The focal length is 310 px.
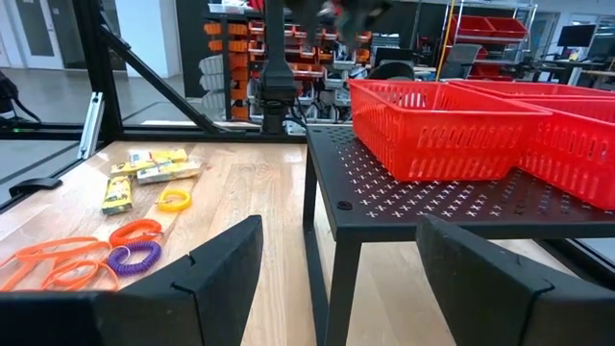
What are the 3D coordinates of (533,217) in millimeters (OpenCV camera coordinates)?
(140, 27, 192)

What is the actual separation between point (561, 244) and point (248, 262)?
456 millimetres

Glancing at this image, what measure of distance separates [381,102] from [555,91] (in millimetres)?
293

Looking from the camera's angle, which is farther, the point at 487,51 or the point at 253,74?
the point at 487,51

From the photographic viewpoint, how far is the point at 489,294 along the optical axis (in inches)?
2.74

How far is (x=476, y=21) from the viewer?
354.0 cm

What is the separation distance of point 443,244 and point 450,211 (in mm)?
120

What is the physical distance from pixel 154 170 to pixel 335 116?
2.037m

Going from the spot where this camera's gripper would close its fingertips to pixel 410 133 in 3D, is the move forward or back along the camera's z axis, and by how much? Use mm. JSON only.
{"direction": "forward", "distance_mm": 99}

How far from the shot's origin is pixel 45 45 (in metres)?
4.281

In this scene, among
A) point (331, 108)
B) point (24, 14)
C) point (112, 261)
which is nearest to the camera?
point (112, 261)

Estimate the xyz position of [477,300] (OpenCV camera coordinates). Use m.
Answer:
(0.040, 0.030, 0.074)

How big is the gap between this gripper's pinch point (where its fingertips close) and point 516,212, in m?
0.151

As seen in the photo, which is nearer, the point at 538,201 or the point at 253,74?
the point at 538,201

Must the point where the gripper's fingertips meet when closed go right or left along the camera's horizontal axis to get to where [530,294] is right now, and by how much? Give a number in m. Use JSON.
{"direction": "right", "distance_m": 0.031}

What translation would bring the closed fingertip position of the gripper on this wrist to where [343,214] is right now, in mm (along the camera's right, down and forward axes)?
(11, 6, 78)

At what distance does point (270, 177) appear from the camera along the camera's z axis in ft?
1.845

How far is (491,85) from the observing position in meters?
0.372

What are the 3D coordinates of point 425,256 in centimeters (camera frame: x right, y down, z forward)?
(3.7, 2.6, 10.0)

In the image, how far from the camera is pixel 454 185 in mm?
230

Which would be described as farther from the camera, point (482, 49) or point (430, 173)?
point (482, 49)

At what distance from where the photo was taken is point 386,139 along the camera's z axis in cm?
23.8

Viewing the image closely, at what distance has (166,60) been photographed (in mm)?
4215

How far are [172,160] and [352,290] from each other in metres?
0.471

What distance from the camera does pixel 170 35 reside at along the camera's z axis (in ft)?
13.644

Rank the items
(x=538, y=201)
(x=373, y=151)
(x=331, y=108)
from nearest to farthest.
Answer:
(x=538, y=201) → (x=373, y=151) → (x=331, y=108)

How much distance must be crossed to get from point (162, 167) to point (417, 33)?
14.381ft
